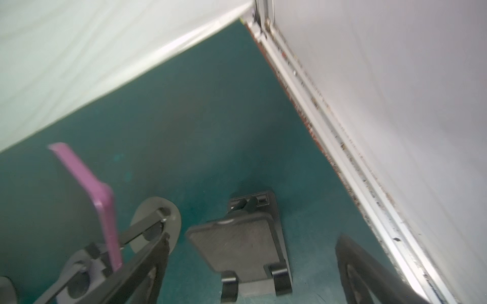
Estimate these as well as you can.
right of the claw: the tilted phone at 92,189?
No

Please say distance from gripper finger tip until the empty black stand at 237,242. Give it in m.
0.048 metres

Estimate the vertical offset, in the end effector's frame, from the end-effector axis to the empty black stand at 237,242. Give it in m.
0.038 metres down

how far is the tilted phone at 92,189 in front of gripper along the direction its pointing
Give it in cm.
3.0 centimetres

